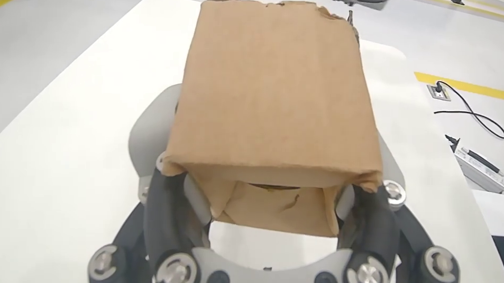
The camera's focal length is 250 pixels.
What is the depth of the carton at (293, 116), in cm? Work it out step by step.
True span ≈ 7.0 cm
Endpoints: (179, 98), (376, 130)
Span in pixels = √((376 − 179)² + (130 − 98)²) = 200 px
Distance from the camera = focal length × true span ÷ span in pixels = 250 × 7.0 ÷ 200 = 8.8 cm
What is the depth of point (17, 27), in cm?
134.2
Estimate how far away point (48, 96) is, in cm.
31.6
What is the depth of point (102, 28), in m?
1.451
